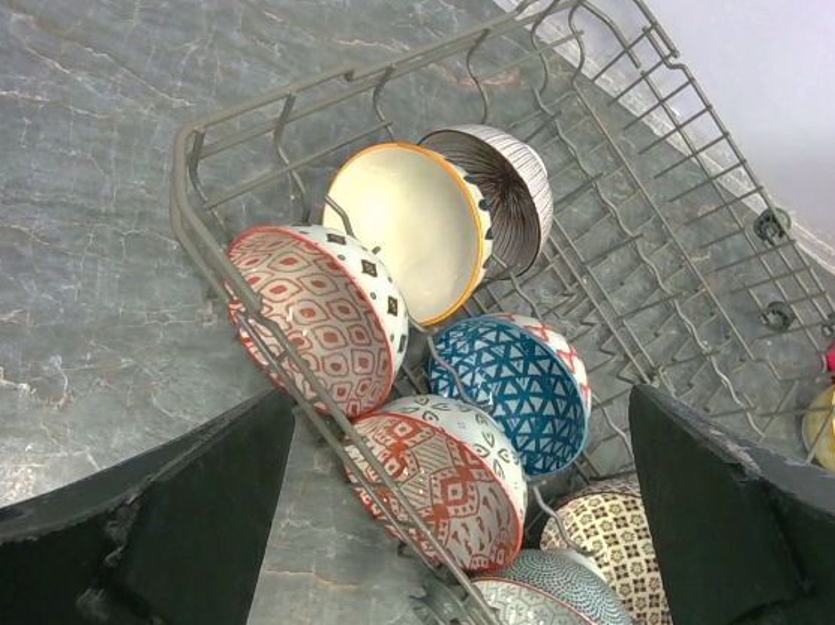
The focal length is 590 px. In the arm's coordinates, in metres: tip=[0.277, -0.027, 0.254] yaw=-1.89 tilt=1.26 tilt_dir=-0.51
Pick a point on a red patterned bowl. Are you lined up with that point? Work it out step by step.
Red patterned bowl: pixel (326, 288)
Going straight down, the gripper lands at: (254, 470)
Error right in the image ~ 0.023 m
Error up in the image ~ 0.108 m
Image right, in the arm's axes = (cos(yaw), sin(yaw)) = (cos(-1.89), sin(-1.89)) = (-0.314, -0.949)
Image up, in the arm's axes = (-sin(yaw), cos(yaw)) = (0.949, -0.314)
Move = error right * image right + error up * image up = 0.023 * (-0.314, -0.949) + 0.108 * (0.949, -0.314) = (0.095, -0.056) m
Target = tip + move = (0.277, -0.027) + (0.095, -0.056) = (0.372, -0.083) m
Distance to move = sqrt(0.095**2 + (-0.056)**2) = 0.110 m
Lined up (within 0.02 m)? 0.110 >= 0.02, so no
